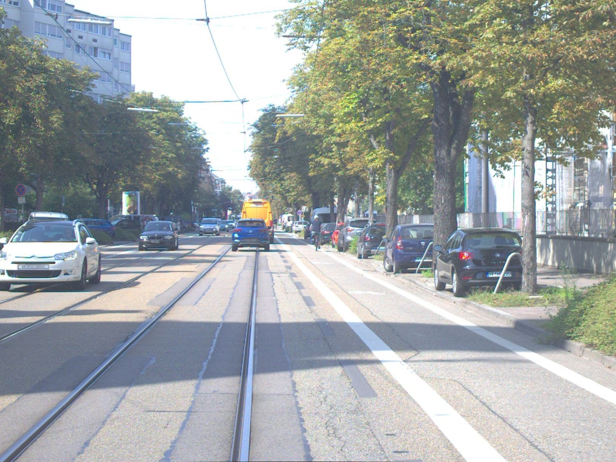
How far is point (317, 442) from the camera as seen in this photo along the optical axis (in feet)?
29.5

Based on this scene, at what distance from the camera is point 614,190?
2020 inches

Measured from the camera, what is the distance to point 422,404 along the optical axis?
10880 millimetres

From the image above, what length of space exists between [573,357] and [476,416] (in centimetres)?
570

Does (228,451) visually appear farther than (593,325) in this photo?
No

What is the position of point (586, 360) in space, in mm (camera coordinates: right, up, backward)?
(3267, -1516, -15527)

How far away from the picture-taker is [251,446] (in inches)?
354

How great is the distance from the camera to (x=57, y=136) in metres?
61.3

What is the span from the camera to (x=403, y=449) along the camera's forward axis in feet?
28.8

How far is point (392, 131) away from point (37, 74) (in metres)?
13.9

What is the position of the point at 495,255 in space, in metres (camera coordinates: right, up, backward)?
(3.90, -0.51, -27.49)

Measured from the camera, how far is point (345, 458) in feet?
27.9

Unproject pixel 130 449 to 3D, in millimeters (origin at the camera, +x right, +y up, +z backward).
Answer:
(-1190, -1451, -8828)

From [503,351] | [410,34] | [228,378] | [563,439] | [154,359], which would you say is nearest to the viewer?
[563,439]

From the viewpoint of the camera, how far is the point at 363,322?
19950 millimetres

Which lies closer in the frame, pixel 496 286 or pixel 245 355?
pixel 245 355

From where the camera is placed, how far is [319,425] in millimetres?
9801

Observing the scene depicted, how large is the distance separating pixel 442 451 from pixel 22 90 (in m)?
35.6

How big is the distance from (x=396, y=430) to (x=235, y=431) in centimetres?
117

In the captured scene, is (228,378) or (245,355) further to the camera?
(245,355)

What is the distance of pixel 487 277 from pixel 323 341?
451 inches

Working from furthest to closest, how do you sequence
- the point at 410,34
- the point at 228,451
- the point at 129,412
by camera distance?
the point at 410,34 → the point at 129,412 → the point at 228,451

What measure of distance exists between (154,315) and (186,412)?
1046 cm
